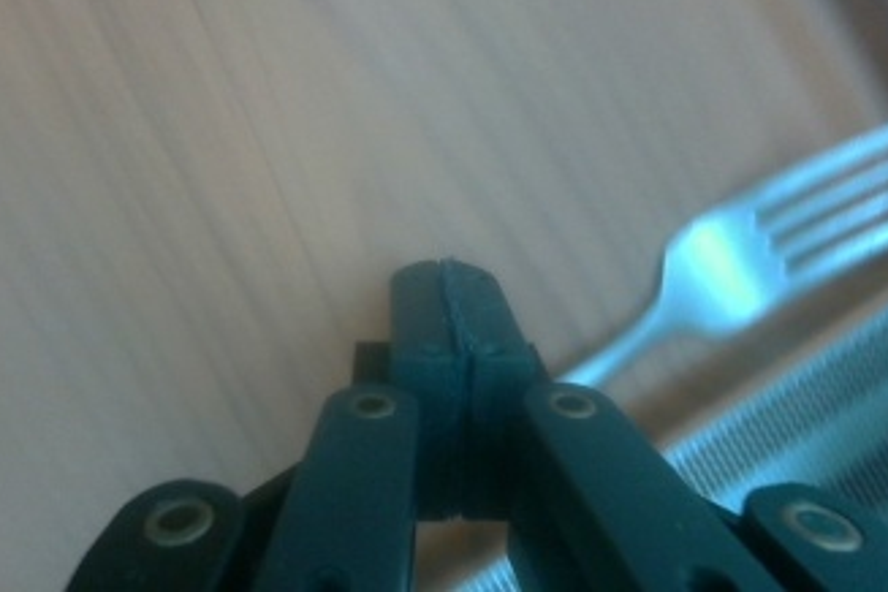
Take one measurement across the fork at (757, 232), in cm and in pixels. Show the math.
True size ~ 2.5 cm
Edge pixels: (738, 195), (791, 299)
Size in pixels = sqrt((791 - 738)**2 + (299 - 195)**2) = 117 px
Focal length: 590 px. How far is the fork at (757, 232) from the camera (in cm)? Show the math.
Depth = focal length * true size / size in pixels = 590 * 2.5 / 117 = 12.6 cm
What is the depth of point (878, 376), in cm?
12.8
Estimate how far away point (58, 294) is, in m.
0.12
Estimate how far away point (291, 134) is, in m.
0.12
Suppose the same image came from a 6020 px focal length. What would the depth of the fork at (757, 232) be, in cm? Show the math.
Depth = focal length * true size / size in pixels = 6020 * 2.5 / 117 = 128.6 cm
